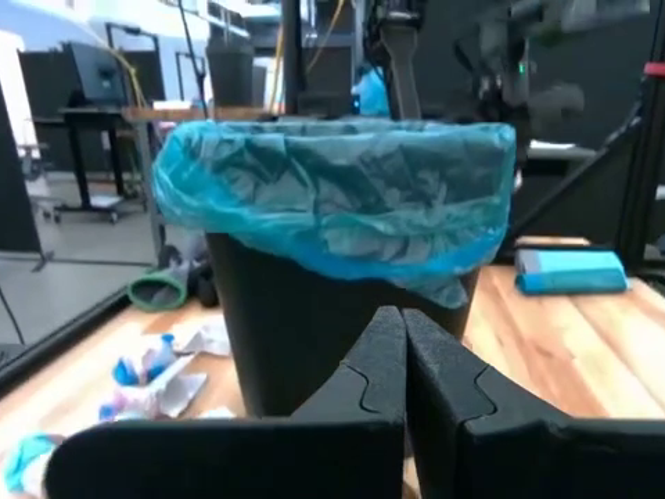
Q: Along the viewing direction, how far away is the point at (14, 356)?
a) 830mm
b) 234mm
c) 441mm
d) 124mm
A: c
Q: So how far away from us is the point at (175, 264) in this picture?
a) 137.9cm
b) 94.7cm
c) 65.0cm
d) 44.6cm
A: c
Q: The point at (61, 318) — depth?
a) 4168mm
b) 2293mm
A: b
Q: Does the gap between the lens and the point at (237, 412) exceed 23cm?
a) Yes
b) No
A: a
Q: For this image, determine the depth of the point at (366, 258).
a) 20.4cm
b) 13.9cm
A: a
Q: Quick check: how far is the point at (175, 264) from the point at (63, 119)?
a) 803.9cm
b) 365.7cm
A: b
